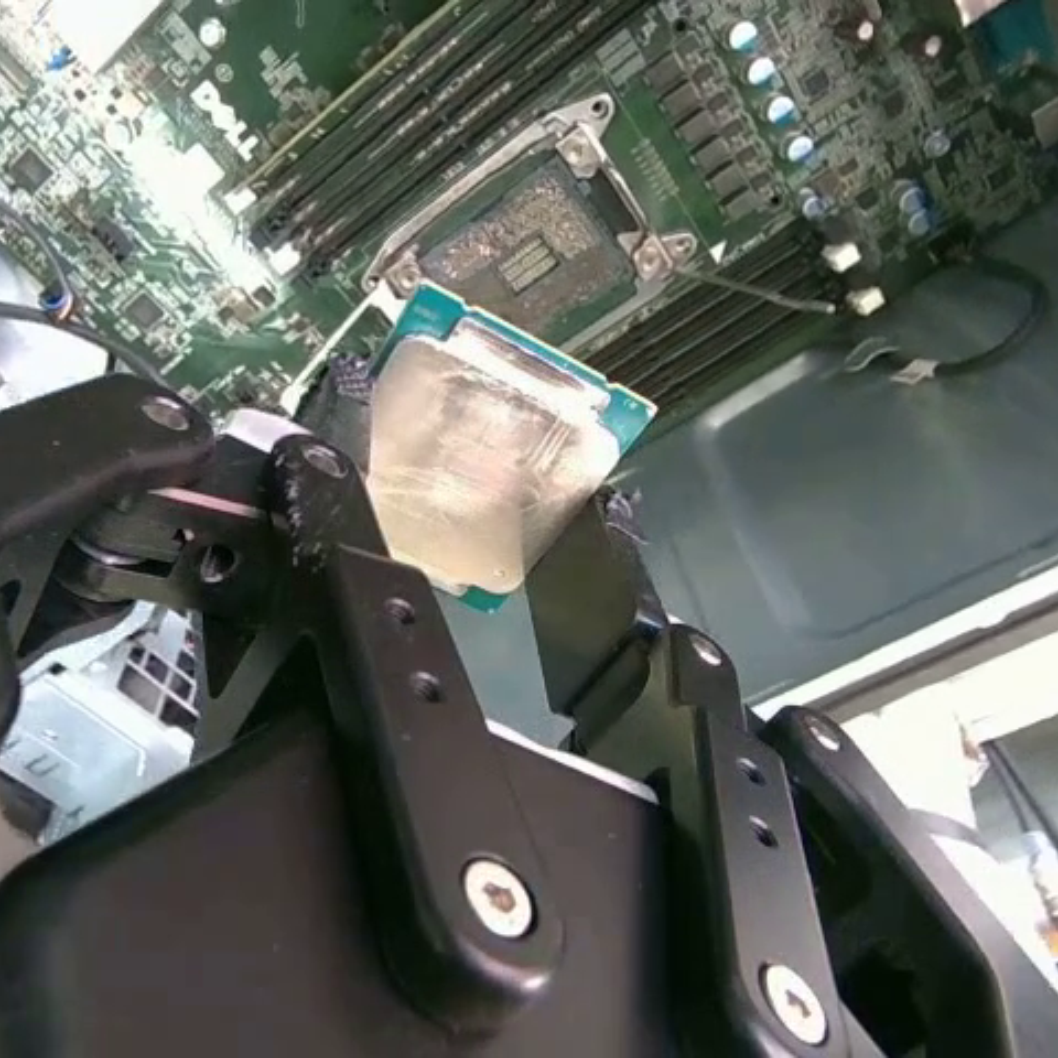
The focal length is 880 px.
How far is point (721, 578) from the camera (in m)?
0.28
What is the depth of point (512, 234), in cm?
30.0
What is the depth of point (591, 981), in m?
0.07
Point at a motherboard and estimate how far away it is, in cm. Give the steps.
Location: (250, 175)
Edge pixels: (12, 204), (1039, 204)
Size in the image = 1039 - 12 = 1027 px
Physical size ≈ 35.2 cm
Depth = focal length * physical size / size in the image = 880 * 35.2 / 1027 = 30.2 cm
